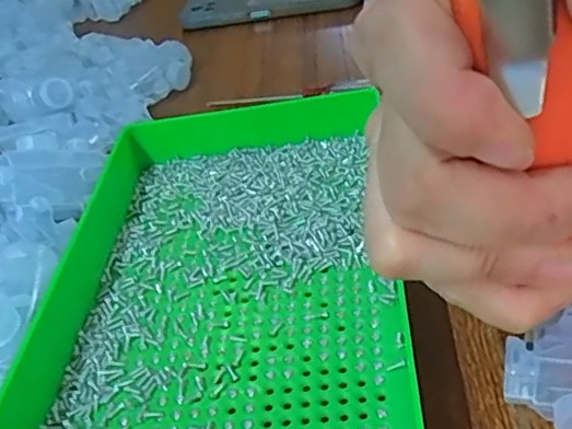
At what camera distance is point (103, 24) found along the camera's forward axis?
62.1 cm

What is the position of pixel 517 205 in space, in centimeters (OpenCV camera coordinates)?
(5.2, -0.2, 13.6)

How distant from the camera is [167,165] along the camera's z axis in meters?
0.372

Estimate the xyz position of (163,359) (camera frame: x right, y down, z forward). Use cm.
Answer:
(-5.0, 6.0, 25.8)

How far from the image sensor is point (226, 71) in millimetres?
494

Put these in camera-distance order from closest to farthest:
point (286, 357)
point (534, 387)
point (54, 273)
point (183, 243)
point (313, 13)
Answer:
point (534, 387)
point (286, 357)
point (54, 273)
point (183, 243)
point (313, 13)

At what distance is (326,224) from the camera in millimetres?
302

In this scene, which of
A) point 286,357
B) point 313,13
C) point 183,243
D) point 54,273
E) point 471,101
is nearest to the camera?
point 471,101

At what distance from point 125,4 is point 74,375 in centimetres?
45.8

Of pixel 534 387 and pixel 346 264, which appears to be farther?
pixel 346 264

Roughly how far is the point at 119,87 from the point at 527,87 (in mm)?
366

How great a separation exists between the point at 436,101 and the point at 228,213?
0.207 meters

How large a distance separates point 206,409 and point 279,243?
91 millimetres

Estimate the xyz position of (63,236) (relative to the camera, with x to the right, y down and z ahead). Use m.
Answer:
(-0.115, 0.012, 0.333)

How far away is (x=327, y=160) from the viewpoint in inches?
13.63

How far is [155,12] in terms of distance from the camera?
2.080 ft

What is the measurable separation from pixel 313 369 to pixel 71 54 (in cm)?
37.0

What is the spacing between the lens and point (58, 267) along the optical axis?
0.279 metres

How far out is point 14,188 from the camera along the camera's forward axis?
1.085 ft

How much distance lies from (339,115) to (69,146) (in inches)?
5.84

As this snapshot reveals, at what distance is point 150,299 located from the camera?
0.944 feet

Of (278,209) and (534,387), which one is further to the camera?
(278,209)

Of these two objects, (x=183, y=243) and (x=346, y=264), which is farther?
(x=183, y=243)
